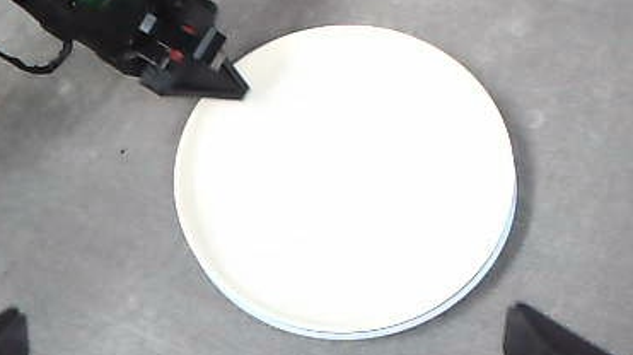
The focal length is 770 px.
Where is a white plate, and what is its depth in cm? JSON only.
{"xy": [345, 195], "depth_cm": 48.0}
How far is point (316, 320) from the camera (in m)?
0.431
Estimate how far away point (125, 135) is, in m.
0.535
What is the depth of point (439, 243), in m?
0.450
